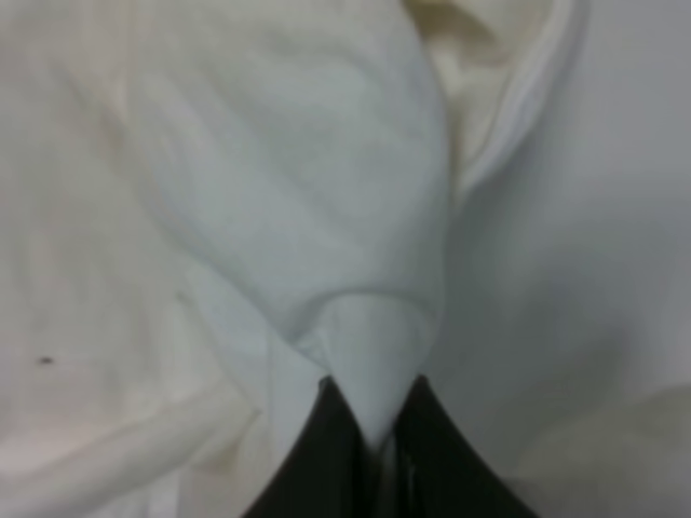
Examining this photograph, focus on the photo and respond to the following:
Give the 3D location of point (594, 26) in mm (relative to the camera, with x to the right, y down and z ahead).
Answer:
(91, -86, 245)

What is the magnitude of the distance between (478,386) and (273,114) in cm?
11.0

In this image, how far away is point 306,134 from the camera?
0.583ft

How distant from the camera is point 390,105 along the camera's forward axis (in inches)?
7.08

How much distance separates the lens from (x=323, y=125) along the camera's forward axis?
0.178 metres

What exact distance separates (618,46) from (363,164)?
135 mm

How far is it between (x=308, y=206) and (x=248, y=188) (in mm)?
16

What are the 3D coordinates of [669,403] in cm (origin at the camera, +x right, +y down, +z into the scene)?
(11.7, 5.2, 24.1)

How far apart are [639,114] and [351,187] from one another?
144 millimetres

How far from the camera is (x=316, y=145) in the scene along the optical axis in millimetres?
177

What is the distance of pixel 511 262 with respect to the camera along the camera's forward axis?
0.226 metres

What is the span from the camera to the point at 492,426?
0.723 feet

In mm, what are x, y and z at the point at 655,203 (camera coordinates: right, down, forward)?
(120, -22, 258)

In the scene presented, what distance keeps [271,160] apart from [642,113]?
16.1cm

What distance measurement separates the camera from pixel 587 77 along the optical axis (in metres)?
0.249

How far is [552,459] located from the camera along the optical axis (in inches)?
8.85

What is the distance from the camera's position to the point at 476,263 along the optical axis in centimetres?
21.7
